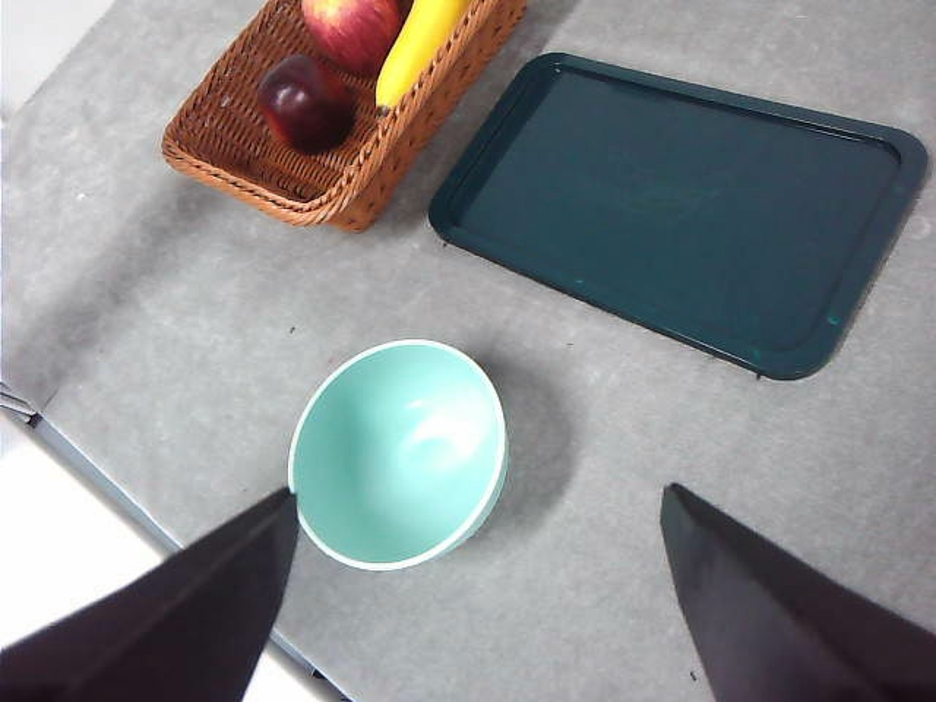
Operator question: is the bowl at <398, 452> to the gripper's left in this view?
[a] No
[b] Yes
b
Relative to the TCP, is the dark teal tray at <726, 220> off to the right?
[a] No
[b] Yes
b
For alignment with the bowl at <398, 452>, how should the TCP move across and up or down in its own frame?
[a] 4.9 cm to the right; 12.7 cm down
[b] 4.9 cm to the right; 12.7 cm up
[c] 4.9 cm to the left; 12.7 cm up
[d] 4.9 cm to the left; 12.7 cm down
d
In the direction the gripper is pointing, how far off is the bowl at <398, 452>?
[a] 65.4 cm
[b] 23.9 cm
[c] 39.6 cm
b
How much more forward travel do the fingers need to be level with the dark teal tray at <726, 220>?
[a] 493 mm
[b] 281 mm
b
